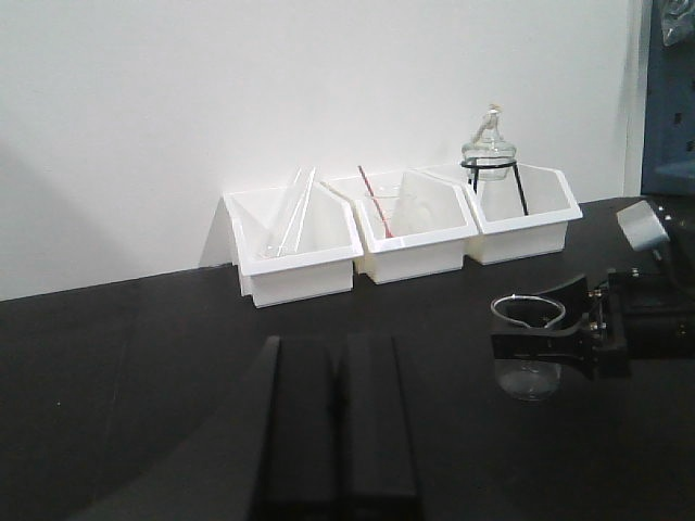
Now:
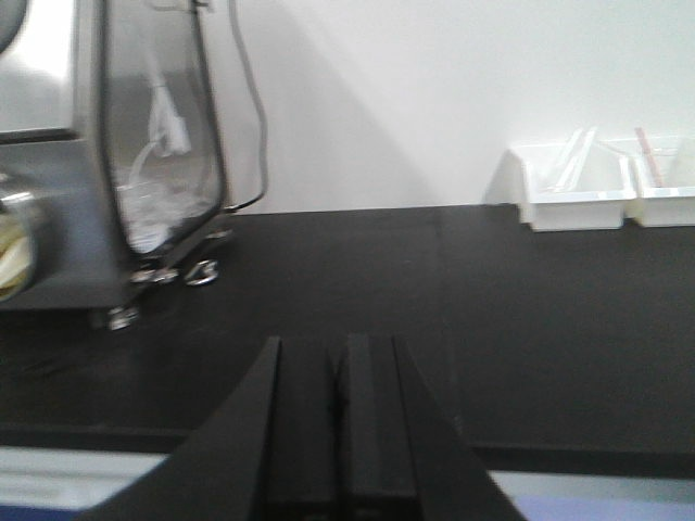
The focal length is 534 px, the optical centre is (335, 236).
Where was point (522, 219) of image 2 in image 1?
[243, 291]
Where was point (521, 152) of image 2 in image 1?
[237, 202]
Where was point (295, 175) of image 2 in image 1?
out of view
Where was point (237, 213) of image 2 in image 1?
out of view
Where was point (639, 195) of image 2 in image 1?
[366, 251]
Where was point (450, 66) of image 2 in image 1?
[128, 96]
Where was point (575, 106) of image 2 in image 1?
[290, 144]
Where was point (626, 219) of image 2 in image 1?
[358, 276]
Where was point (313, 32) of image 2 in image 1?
out of view
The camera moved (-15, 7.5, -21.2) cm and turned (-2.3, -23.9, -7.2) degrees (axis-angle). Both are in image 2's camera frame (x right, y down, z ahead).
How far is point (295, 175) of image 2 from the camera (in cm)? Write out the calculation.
Same point in image 1: out of view, so can't triangulate
Estimated depth ≈ 112.1 cm
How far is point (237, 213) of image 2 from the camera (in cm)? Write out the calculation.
Same point in image 1: out of view, so can't triangulate
Estimated depth ≈ 116.6 cm
